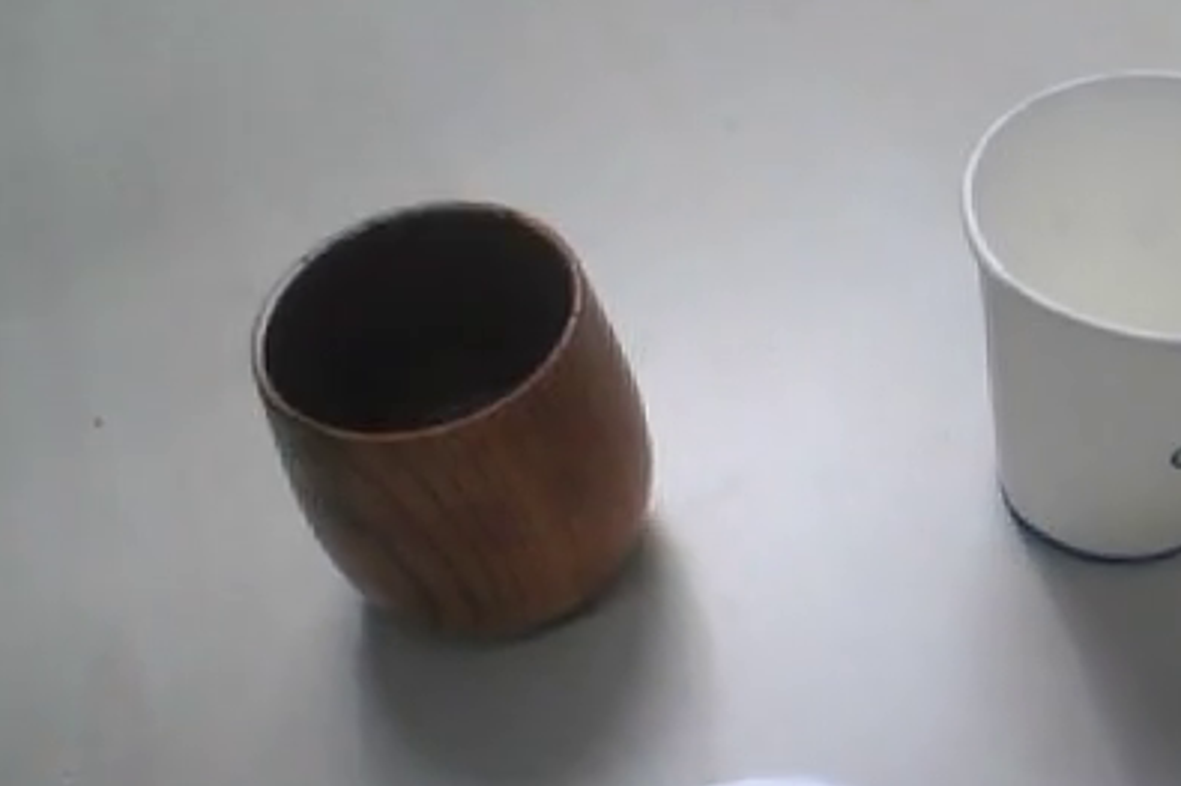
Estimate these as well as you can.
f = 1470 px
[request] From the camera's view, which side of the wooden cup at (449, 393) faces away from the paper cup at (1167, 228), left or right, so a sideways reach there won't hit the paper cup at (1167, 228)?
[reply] left
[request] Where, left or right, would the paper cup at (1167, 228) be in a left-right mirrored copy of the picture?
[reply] left
